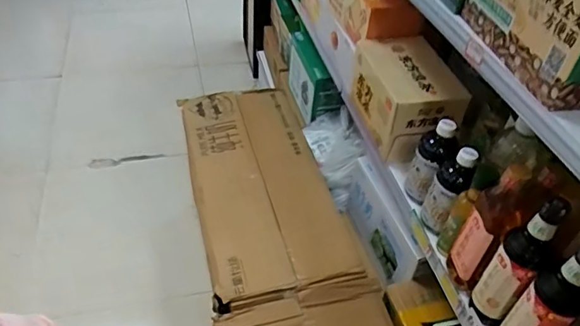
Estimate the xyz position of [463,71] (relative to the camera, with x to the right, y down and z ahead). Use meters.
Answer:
(0.389, -0.205, 1.099)

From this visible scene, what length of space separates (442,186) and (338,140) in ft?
2.092

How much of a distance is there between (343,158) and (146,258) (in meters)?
0.953

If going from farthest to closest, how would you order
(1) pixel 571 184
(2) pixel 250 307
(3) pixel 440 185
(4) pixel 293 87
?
(4) pixel 293 87 → (2) pixel 250 307 → (3) pixel 440 185 → (1) pixel 571 184

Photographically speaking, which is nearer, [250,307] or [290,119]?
[250,307]

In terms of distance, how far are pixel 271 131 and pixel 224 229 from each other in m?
0.372

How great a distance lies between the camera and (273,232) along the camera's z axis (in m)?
1.040

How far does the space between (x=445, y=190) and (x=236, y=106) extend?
2.377ft

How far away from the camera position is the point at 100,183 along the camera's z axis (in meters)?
1.806

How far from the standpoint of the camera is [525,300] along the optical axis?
2.112ft

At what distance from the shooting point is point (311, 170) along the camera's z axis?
50.07 inches

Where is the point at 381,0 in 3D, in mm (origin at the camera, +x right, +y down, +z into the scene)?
(191, -340, 1024)

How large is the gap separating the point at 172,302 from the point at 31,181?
2.333 ft

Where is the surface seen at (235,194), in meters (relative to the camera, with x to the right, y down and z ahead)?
(-0.124, 0.071, 1.110)

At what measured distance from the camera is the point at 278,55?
2003 millimetres

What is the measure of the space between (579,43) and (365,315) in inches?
23.86

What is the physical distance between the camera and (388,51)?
105.0 cm

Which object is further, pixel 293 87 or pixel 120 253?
pixel 120 253

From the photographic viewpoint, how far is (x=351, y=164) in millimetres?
1331

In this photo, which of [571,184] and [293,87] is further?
[293,87]

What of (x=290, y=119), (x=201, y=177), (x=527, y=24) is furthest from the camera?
(x=290, y=119)

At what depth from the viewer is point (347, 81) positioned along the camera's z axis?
1144 millimetres

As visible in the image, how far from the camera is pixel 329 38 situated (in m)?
1.262
